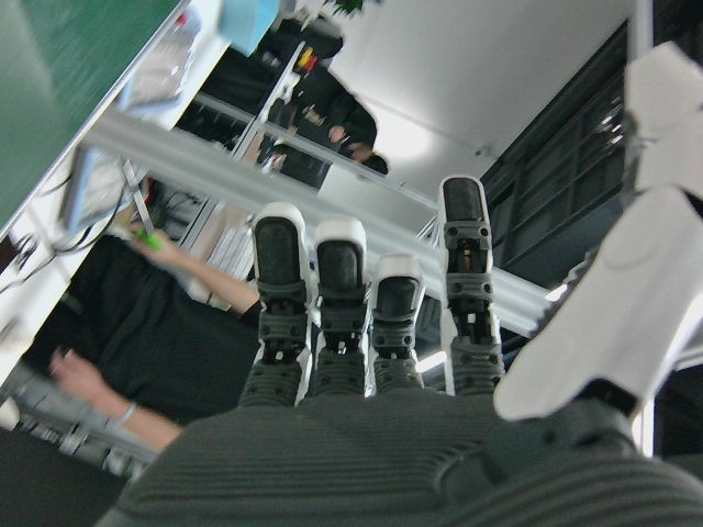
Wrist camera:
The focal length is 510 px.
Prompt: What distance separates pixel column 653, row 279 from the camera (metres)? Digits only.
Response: 0.09

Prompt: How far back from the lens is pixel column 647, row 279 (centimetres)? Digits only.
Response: 9

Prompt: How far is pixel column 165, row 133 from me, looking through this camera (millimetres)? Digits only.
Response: 629

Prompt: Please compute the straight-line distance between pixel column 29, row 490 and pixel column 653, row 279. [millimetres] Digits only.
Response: 646

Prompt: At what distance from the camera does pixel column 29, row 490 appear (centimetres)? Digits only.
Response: 54

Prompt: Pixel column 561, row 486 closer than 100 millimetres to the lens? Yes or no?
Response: Yes

